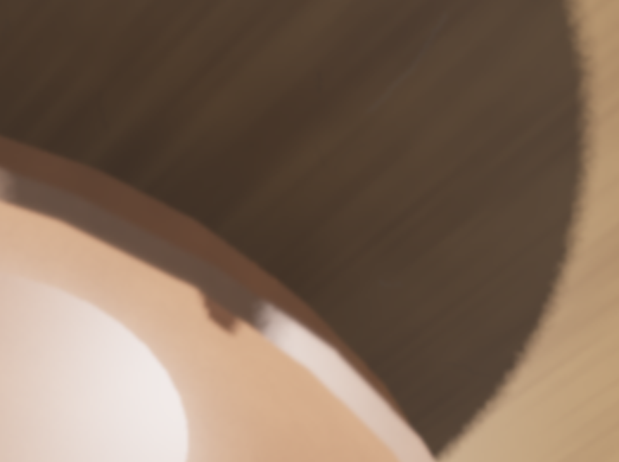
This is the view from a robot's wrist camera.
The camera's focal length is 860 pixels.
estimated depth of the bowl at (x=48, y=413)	14.4 centimeters
